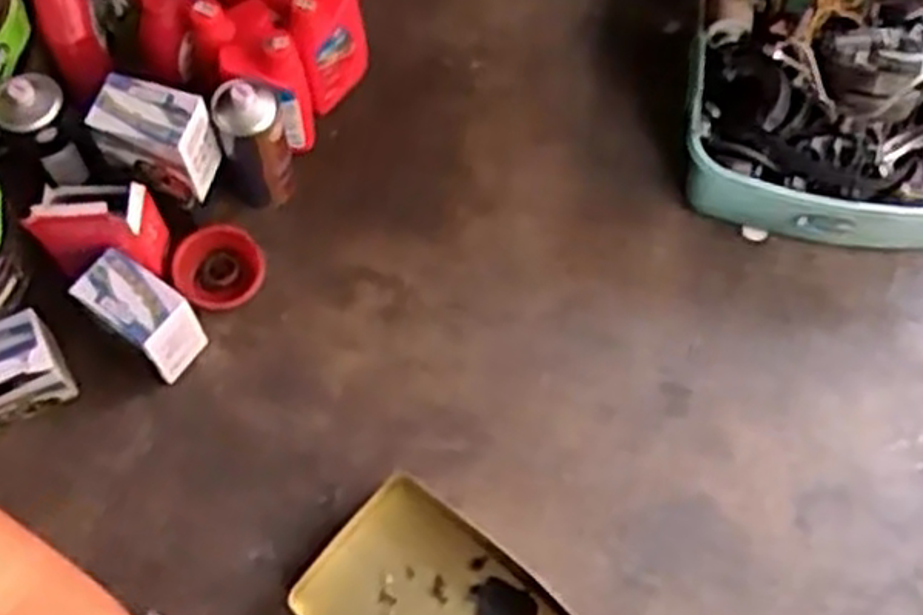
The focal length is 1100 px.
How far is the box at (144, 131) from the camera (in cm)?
138.2
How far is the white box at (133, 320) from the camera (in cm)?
137.9
